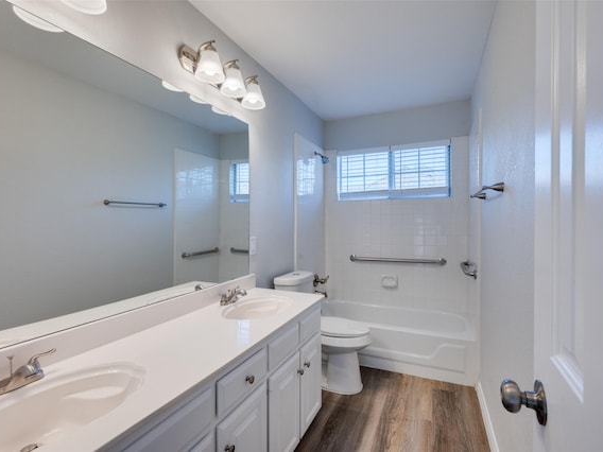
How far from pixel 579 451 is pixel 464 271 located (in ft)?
8.28

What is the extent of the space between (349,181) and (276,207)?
50.3 inches

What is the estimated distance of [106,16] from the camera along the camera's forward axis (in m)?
1.17

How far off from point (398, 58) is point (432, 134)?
3.64 feet

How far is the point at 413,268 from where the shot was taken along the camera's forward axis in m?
3.05

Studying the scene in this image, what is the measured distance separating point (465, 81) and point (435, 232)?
54.1 inches

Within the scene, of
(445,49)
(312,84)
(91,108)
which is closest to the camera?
(91,108)

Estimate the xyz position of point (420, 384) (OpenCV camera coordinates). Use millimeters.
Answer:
(961, 1281, 2380)

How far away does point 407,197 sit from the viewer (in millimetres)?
3092

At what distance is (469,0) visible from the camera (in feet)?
5.13

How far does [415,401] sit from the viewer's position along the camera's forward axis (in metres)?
2.14

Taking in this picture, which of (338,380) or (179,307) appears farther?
(338,380)

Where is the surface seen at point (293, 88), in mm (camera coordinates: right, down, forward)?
(-72, -1204, 2558)

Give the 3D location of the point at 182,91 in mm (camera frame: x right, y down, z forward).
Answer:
(-634, -711, 1533)

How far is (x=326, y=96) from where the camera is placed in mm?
2709

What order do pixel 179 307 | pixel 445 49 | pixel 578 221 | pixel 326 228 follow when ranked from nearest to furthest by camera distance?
pixel 578 221 < pixel 179 307 < pixel 445 49 < pixel 326 228

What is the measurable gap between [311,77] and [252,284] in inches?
67.1

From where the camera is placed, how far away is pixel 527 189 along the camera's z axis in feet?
3.57

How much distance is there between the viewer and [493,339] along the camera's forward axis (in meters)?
1.71

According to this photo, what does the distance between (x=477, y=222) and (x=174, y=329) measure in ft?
7.42

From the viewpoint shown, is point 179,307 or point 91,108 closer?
point 91,108

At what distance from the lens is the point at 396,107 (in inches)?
119

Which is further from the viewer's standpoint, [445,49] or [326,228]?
[326,228]
